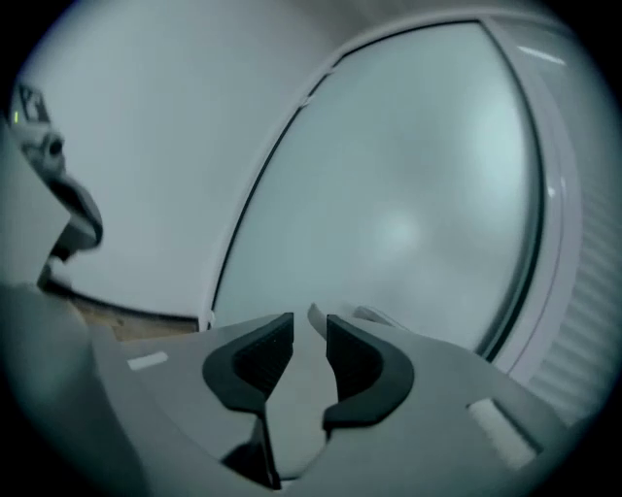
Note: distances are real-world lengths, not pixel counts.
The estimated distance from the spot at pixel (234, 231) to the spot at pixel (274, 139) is 50.9 cm.
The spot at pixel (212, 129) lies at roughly 51.4 cm from the camera.
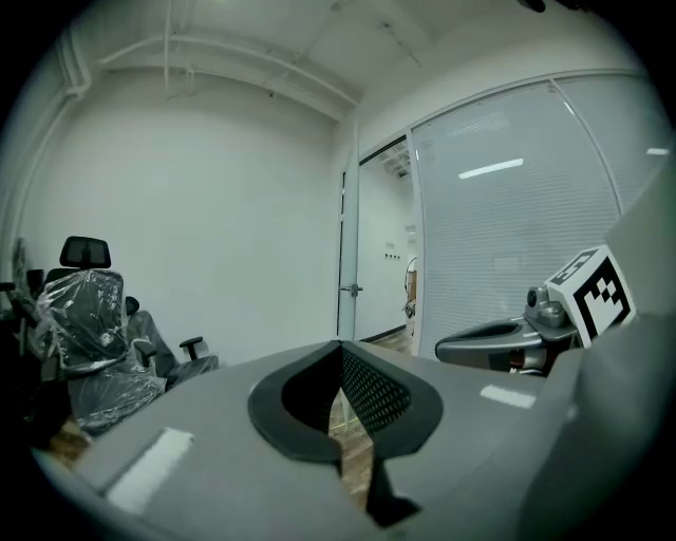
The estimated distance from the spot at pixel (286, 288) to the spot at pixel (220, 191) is 109.9 cm.
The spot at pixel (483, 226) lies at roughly 66.6 cm from the camera.
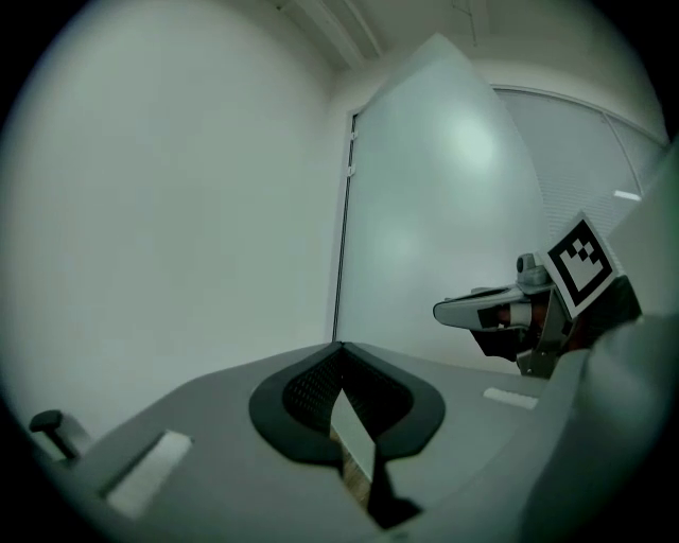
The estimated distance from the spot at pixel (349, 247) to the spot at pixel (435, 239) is 44.6 cm.
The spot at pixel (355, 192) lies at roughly 89.9 cm from the camera.
